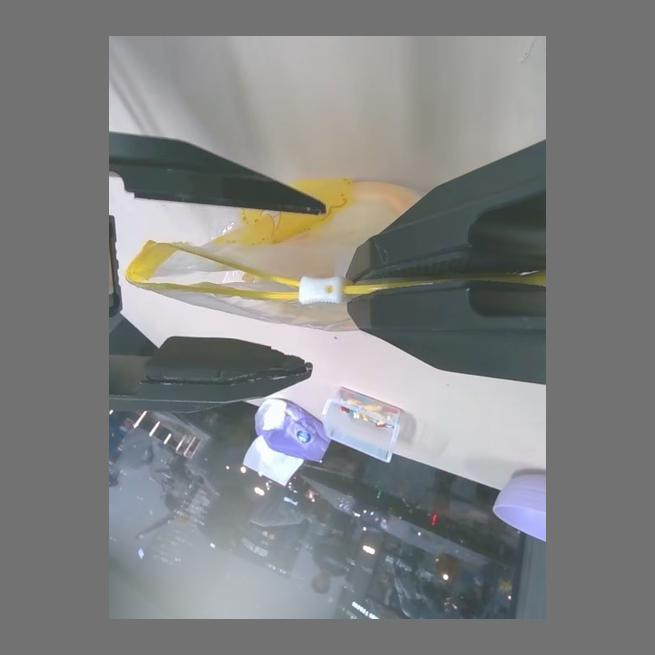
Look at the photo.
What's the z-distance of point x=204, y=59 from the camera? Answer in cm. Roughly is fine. 18 cm
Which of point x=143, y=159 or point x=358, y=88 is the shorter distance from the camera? point x=143, y=159
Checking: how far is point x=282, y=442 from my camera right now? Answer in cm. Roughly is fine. 62 cm
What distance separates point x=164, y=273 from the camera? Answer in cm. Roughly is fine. 12 cm
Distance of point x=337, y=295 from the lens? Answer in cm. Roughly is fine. 9 cm
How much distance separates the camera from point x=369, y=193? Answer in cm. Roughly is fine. 19 cm
